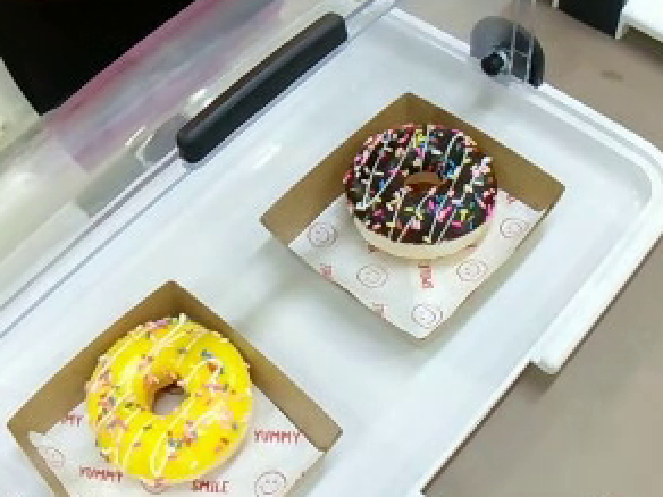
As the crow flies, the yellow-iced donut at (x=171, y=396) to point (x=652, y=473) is 273 millimeters.
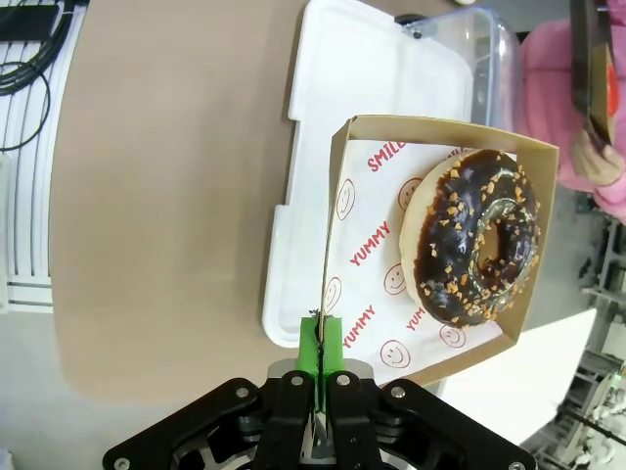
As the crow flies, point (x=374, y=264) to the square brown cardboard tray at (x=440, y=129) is 77 millimeters.
